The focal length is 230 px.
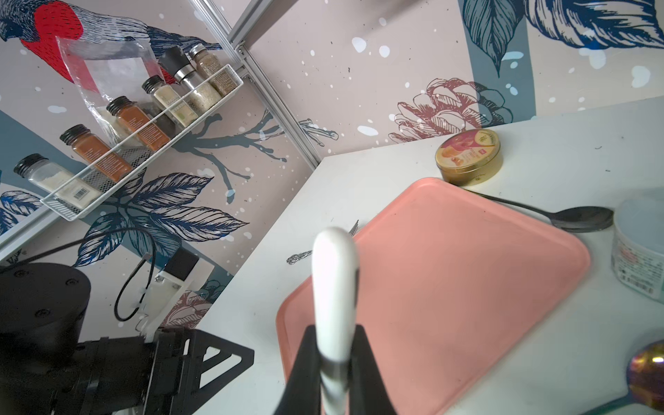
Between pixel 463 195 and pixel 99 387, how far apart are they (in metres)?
0.48

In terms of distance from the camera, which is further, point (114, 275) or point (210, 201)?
point (210, 201)

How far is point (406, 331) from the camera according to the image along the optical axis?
0.30 meters

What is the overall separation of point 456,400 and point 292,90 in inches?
29.32

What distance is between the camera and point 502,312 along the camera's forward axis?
0.25 meters

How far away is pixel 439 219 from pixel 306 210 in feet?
1.22

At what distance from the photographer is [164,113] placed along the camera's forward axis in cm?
50.7

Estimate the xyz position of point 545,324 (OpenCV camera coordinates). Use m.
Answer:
(0.210, 0.108, 0.229)

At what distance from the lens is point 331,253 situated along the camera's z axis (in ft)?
0.21

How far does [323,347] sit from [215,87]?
0.66 meters

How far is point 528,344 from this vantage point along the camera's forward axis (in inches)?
8.91

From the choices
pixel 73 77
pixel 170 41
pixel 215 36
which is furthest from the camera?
pixel 215 36

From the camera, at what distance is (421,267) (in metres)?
0.34

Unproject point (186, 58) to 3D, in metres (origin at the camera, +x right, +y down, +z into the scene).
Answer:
(-0.332, -0.316, 0.532)

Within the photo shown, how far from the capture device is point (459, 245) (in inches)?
13.19

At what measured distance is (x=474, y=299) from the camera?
0.28m

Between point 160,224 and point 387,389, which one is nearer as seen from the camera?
point 387,389

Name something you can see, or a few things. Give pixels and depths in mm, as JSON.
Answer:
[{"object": "white-handled spoon", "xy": [334, 277], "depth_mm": 64}]
